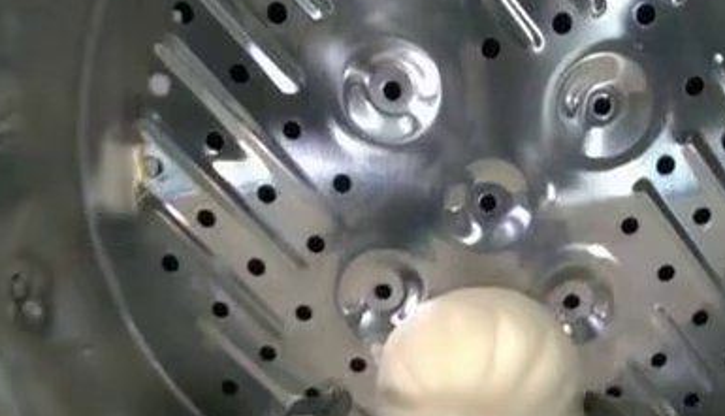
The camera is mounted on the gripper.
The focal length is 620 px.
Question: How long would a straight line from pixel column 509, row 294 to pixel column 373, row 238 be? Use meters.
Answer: 0.058

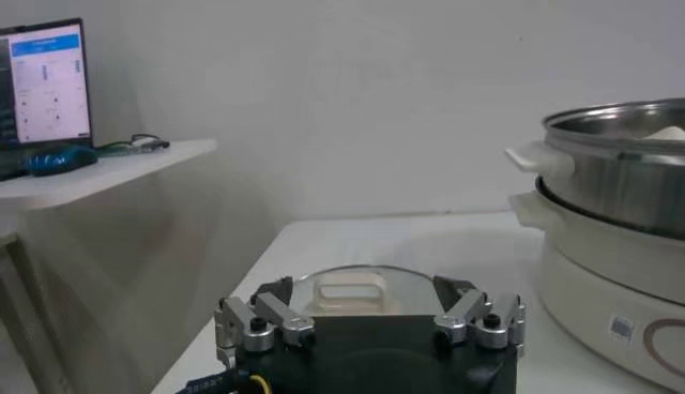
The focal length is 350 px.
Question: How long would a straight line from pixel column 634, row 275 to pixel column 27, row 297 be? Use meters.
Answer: 1.361

